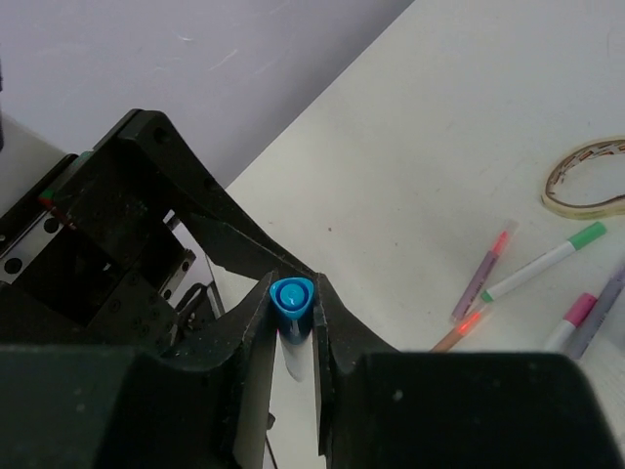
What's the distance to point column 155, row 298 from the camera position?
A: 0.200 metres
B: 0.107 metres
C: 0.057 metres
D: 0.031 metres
A
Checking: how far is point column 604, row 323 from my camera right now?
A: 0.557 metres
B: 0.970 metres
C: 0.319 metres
C
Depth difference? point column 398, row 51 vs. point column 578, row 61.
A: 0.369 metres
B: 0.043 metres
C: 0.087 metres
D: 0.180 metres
D
